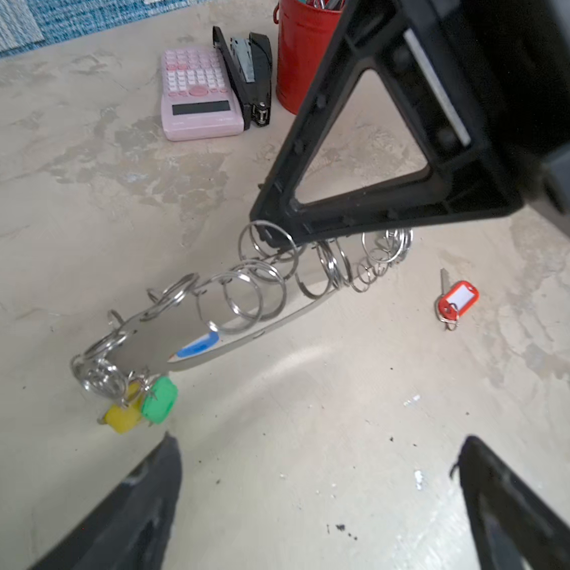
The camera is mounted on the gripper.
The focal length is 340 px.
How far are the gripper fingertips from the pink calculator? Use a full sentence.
Measured from the fingertips, the pink calculator is 38.1 cm away.

